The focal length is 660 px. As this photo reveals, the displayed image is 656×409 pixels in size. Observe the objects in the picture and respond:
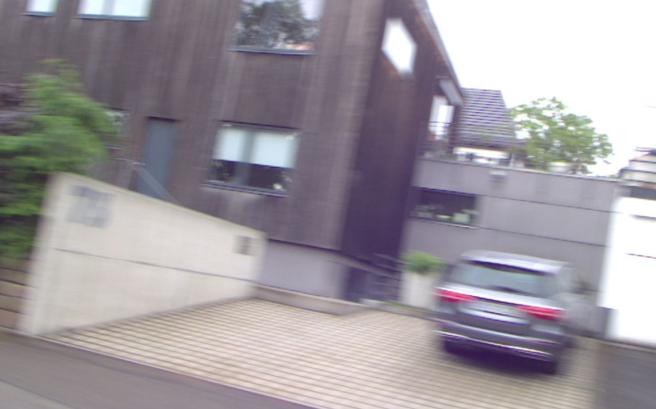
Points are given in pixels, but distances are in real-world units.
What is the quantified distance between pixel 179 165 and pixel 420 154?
623 centimetres

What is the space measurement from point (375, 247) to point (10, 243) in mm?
8508

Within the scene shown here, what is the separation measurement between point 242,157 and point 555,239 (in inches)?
302

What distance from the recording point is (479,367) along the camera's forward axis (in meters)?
8.47

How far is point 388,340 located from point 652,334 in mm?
8351

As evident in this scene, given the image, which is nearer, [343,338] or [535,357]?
[535,357]

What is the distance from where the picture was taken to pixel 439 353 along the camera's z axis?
29.6ft

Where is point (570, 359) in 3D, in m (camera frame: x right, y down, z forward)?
(3.38, 2.07, 8.77)

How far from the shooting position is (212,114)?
1427 centimetres

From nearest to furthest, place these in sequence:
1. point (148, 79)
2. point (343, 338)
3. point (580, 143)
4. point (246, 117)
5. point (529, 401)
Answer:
point (529, 401) → point (343, 338) → point (246, 117) → point (148, 79) → point (580, 143)

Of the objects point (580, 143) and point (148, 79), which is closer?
point (148, 79)

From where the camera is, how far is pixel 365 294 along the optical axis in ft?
49.6

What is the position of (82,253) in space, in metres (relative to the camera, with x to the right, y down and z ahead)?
(-2.88, 0.57, 8.01)

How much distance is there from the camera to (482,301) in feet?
26.8

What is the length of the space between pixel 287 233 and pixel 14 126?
600cm

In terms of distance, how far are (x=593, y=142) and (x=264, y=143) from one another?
7.89 m

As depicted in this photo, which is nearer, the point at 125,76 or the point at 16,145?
the point at 16,145

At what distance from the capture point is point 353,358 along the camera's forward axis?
823 cm

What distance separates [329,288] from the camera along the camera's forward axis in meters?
13.0

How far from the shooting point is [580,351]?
10943 millimetres

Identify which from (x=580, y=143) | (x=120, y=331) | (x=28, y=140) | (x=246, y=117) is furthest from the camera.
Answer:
(x=580, y=143)

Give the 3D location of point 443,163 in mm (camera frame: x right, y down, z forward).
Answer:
(3027, -1003, 17052)

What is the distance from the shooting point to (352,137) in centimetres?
1299
